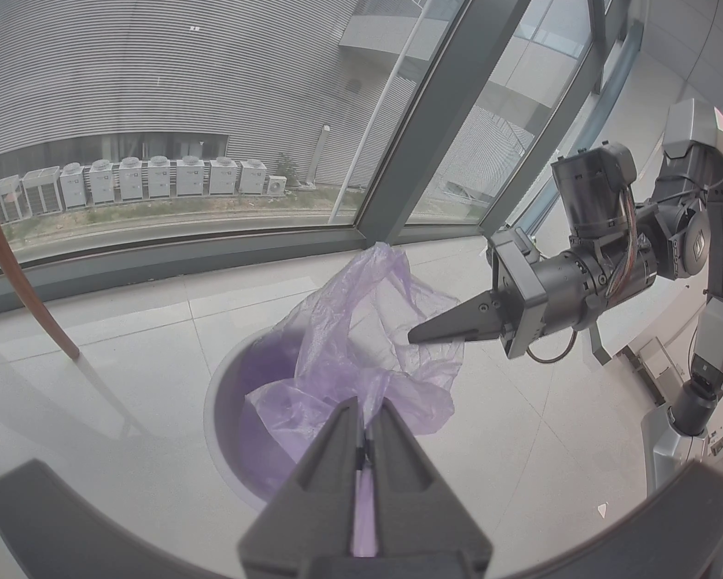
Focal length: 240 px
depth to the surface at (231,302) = 0.520 m
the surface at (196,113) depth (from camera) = 0.350 m
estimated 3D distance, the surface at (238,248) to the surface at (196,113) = 0.338 m
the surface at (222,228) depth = 0.582 m
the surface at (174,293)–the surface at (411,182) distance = 0.716 m
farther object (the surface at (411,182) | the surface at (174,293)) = the surface at (411,182)
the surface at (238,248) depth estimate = 0.572 m
